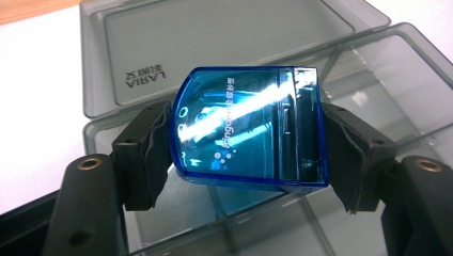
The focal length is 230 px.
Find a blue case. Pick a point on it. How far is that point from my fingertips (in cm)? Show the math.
Where the fingertips would meet: pixel (236, 118), depth: about 10.8 cm
Blue case: pixel (247, 144), depth: about 9.1 cm
Forward = object depth - fingertip depth = 9.1 - 10.8 = -1.7 cm
Right of the fingertips: about 0.3 cm
Down from the fingertips: about 1.1 cm
Straight-line distance = sqrt(forward^2 + right^2 + down^2) = sqrt((-1.7)^2 + 0.3^2 + 1.1^2) = 2.0 cm
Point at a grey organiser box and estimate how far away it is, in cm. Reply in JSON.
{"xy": [150, 40], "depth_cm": 19.1}
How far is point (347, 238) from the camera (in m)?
0.128
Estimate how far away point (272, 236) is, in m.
0.129
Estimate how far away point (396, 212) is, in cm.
6.6
